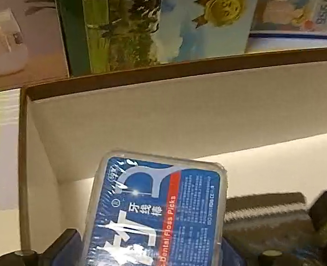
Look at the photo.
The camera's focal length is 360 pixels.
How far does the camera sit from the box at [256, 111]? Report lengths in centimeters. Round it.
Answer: 29
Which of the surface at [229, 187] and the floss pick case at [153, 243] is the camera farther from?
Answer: surface at [229, 187]
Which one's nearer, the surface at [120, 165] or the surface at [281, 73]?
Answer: surface at [120, 165]
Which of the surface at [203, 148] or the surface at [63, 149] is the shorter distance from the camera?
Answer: surface at [63, 149]
